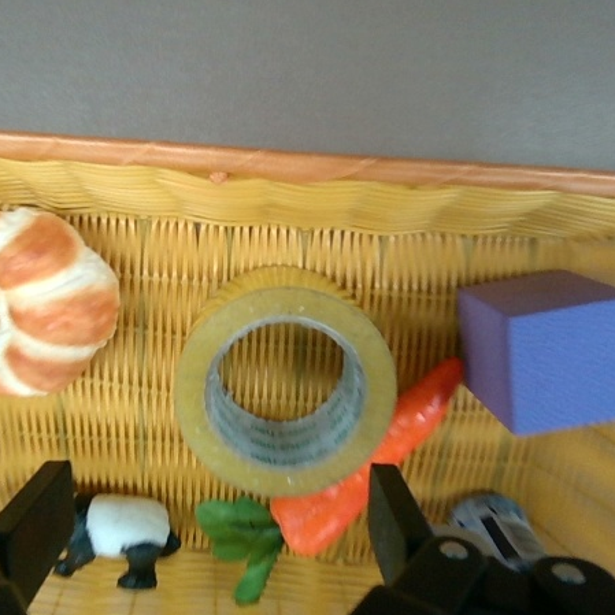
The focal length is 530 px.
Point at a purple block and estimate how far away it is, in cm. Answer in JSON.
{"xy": [552, 339], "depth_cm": 24.1}
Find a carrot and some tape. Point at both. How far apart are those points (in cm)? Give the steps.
Carrot: pixel (314, 519), depth ≈ 29.0 cm
Tape: pixel (271, 458), depth ≈ 28.1 cm
Difference in the image plane ≈ 4.4 cm
Depth difference = 29.0 − 28.1 = 0.9 cm
Distance = √(difference in the image plane² + depth difference²) = √(4.4² + 0.9²) = 4.5 cm
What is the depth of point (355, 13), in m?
0.268
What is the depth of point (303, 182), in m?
0.233
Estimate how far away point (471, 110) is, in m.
0.280
